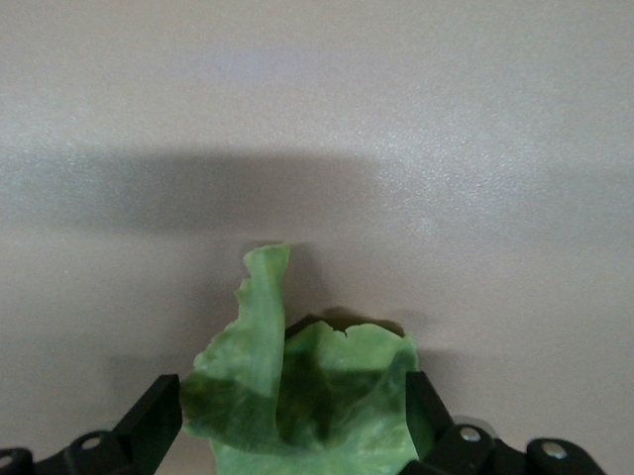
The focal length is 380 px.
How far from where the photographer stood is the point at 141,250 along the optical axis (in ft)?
0.499

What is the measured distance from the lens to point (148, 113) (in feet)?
0.472

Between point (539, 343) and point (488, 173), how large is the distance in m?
0.073

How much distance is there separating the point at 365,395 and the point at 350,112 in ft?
0.345

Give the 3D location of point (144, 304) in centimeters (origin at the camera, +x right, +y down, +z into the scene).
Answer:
(-7.1, 2.7, 15.5)

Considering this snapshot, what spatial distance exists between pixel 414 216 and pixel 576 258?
0.218 feet

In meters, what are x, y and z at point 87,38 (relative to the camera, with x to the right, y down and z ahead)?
(-0.085, -0.074, 0.140)

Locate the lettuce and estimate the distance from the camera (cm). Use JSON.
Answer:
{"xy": [307, 396], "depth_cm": 14.3}

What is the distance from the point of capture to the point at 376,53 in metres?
0.139

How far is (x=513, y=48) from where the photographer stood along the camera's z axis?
0.138m

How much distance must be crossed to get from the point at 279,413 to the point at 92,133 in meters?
0.128

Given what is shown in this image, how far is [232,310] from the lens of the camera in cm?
15.5

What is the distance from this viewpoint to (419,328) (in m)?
0.155

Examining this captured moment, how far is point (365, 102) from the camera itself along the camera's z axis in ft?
0.466

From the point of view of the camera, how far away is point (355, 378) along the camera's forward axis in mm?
141
